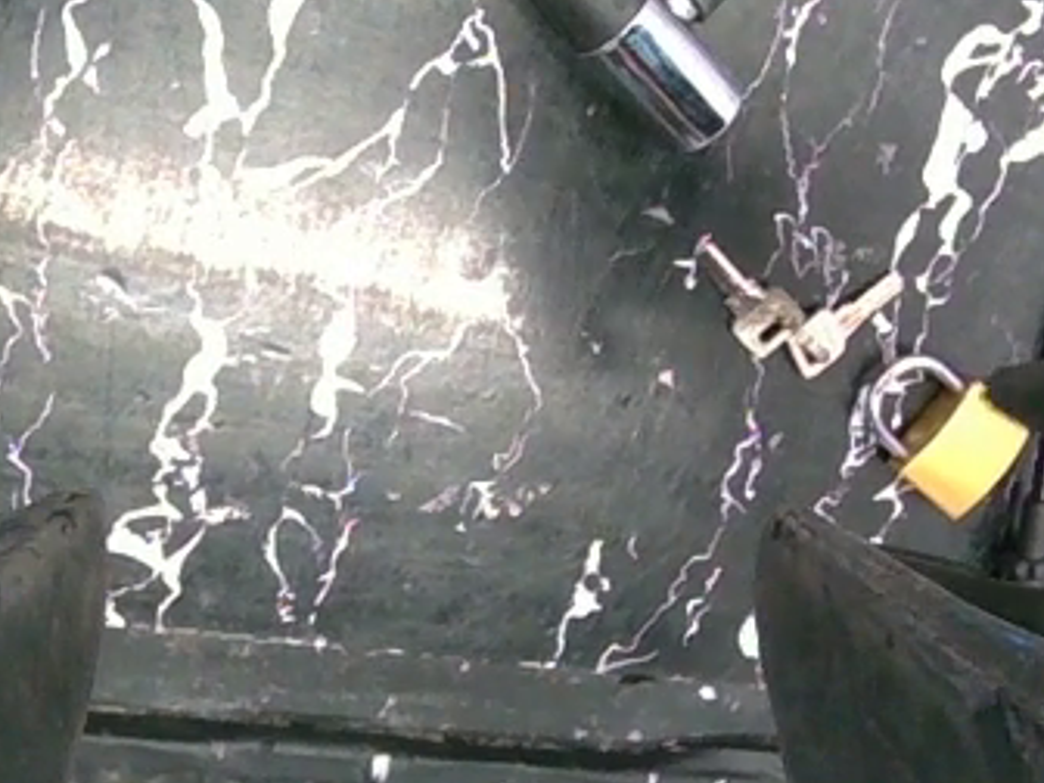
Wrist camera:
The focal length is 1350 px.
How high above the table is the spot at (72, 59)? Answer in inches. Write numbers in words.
Zero inches
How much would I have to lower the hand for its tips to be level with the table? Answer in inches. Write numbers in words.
Eight inches
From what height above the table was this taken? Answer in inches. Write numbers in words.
Twelve inches
